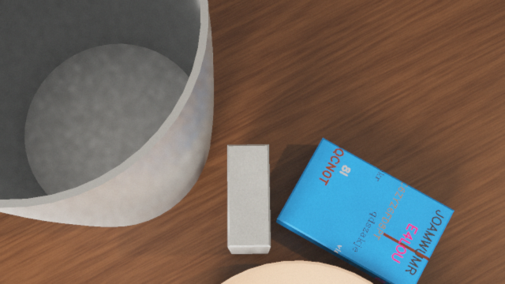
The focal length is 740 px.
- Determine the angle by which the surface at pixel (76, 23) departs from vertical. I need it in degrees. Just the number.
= 4
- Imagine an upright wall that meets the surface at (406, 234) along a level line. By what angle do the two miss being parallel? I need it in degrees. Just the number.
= 90
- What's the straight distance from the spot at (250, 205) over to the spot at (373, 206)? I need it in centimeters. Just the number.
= 7.5
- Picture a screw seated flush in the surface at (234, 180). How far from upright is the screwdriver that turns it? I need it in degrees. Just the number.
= 0
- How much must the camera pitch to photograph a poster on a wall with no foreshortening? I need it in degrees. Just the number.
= 79
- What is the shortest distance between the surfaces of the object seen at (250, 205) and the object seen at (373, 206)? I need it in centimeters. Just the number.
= 0.4
